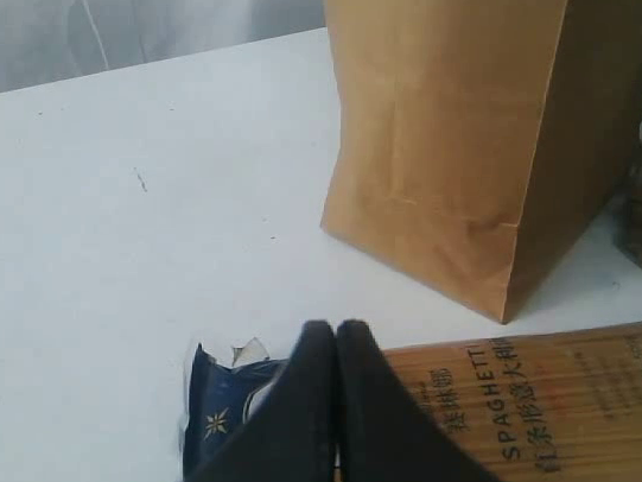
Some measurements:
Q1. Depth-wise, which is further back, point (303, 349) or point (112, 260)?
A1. point (112, 260)

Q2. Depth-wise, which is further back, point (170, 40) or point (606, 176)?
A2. point (170, 40)

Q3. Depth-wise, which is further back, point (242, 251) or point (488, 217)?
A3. point (242, 251)

